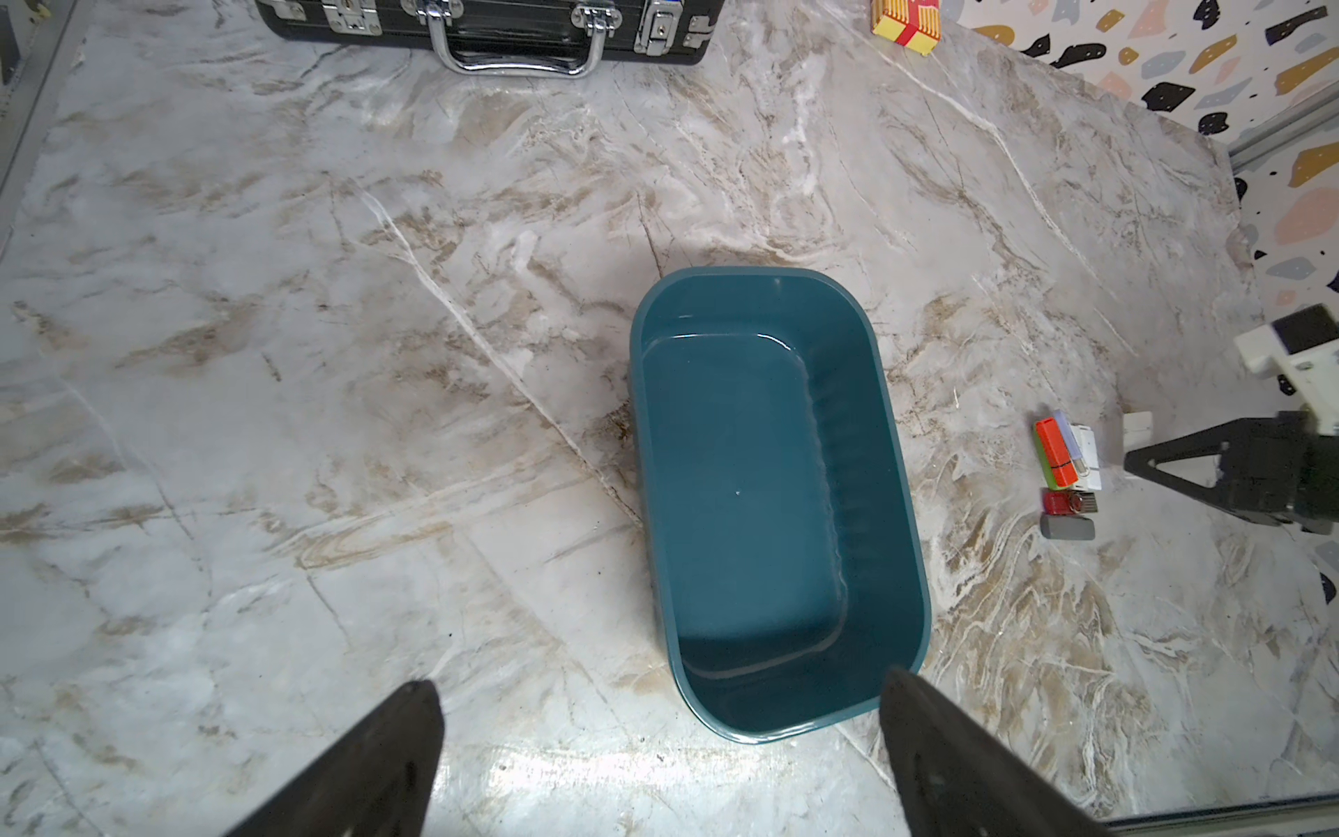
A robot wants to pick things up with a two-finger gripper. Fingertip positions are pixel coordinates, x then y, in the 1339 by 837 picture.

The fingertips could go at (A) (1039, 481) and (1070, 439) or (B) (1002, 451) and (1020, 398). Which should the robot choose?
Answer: A

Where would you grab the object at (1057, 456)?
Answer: [[1027, 451], [1096, 455]]

